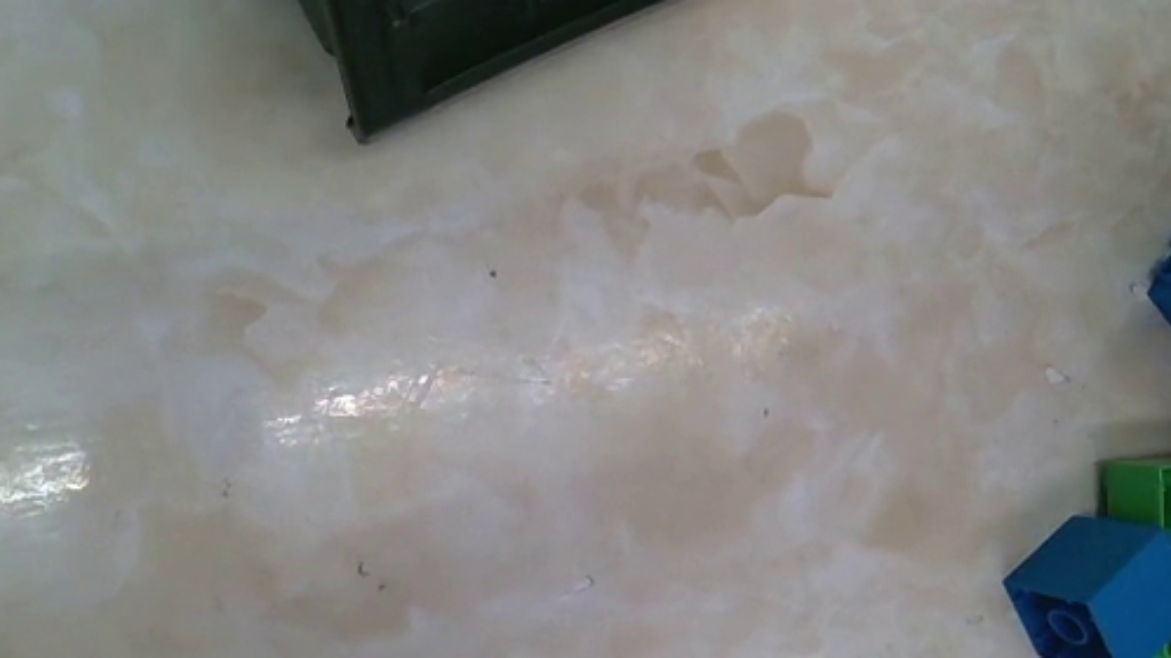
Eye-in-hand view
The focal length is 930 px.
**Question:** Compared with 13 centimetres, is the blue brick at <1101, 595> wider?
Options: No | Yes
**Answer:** No

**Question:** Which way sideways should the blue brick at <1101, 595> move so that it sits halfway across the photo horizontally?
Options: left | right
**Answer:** left

